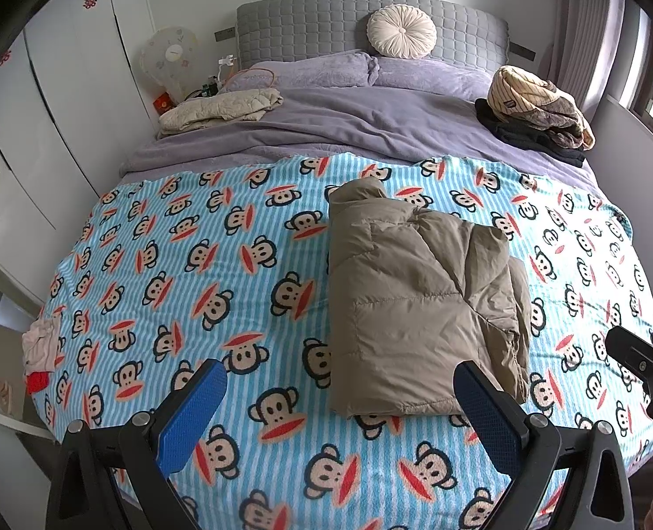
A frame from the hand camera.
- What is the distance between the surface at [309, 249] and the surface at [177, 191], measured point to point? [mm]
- 450 mm
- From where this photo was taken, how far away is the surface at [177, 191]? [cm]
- 66.1 cm
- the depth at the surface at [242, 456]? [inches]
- 11.7 in
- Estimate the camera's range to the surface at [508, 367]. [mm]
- 280 mm
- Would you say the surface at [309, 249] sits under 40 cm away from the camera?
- No
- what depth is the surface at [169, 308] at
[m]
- 0.453 m
